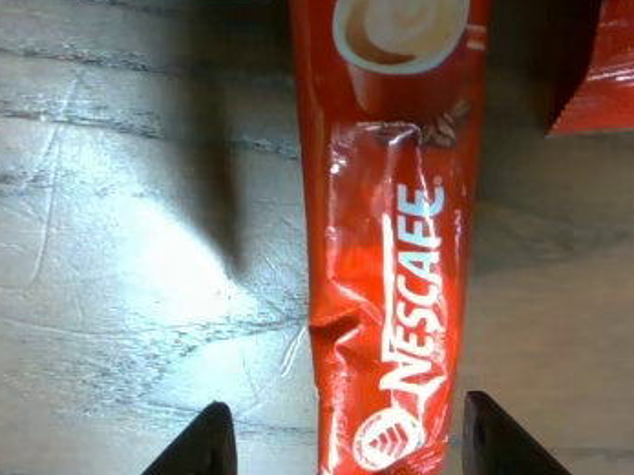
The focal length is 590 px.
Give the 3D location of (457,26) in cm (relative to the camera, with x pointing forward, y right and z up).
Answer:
(7.6, 1.8, 2.8)

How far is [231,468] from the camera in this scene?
0.094 meters

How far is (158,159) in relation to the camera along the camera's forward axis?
9.9 centimetres

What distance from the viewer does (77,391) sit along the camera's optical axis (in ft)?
0.403

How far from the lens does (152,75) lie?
92 millimetres

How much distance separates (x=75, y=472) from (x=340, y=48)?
11.2cm

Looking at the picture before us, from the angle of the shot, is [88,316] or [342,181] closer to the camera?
[342,181]

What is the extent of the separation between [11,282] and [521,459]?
3.55 inches

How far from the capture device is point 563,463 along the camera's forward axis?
0.486 feet

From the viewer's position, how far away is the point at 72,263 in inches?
4.23

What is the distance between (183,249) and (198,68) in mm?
33

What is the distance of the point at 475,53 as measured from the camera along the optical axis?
7.9 cm

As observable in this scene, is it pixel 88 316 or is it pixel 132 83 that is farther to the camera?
pixel 88 316

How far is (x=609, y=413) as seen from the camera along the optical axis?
0.140 m

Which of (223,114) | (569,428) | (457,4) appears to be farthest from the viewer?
(569,428)

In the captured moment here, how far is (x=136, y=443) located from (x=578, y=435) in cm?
10.4

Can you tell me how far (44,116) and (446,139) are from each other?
0.062 m

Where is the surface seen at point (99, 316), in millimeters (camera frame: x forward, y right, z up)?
(114, -41, -15)

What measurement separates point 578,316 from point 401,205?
0.061 meters

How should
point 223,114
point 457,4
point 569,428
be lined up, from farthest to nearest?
point 569,428
point 223,114
point 457,4

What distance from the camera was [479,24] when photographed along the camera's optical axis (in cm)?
7.8

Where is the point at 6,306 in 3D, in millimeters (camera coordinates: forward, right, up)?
(111, -57, -13)

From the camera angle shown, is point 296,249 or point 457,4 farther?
point 296,249
